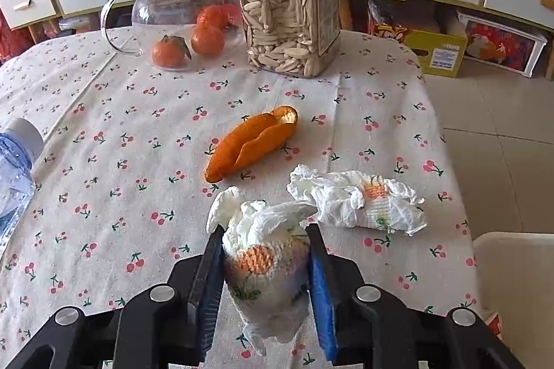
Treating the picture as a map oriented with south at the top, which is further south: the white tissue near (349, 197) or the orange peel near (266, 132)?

the orange peel

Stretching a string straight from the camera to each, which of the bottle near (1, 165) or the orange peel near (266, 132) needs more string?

the orange peel

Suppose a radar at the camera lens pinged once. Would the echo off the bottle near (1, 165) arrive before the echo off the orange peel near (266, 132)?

yes

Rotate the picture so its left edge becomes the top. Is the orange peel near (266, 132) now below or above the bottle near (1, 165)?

below

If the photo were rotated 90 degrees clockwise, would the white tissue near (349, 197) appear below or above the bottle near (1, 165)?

below

